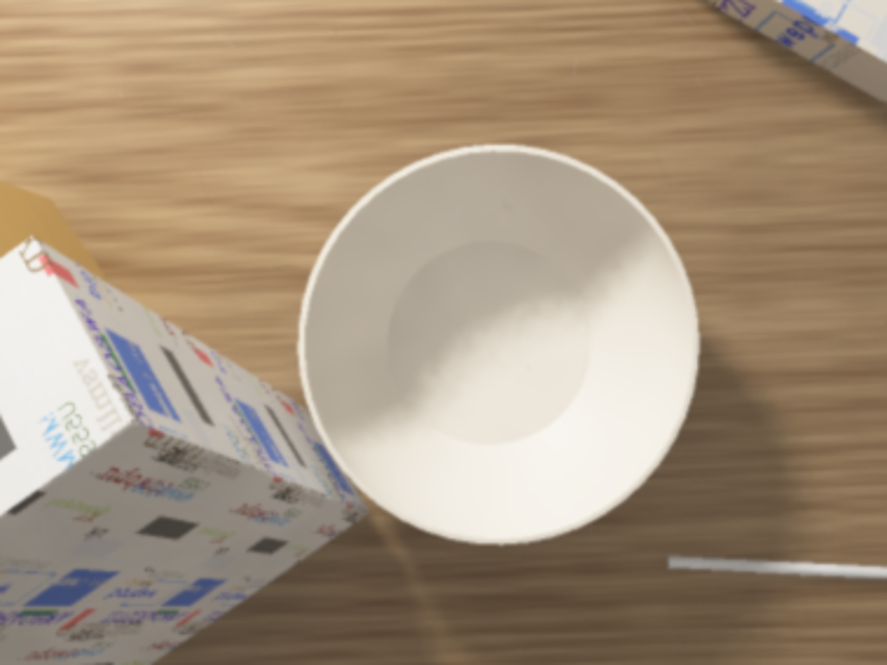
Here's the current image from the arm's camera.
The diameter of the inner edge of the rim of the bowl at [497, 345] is 12.7 centimetres.
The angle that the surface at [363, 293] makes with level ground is 45 deg.
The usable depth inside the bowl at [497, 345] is 4.2 centimetres.
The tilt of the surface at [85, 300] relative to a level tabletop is 90 deg.
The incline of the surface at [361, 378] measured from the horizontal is 44 deg.
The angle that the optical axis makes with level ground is 89 deg.
